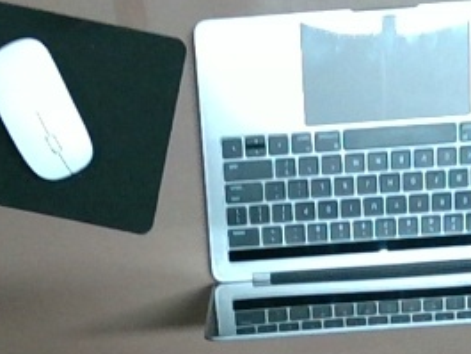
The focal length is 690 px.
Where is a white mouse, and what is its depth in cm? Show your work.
Pixel: (32, 100)
Endpoints: (6, 45), (69, 176)
Apparent size = √((69 − 6)² + (176 − 45)²) = 145 px
Actual size ≈ 11.3 cm
Depth = focal length × actual size ÷ apparent size = 690 × 11.3 ÷ 145 = 53.8 cm
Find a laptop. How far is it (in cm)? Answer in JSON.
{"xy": [391, 146], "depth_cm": 55.9}
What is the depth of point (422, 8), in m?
0.542
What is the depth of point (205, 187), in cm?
57.0
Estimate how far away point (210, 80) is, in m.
0.551
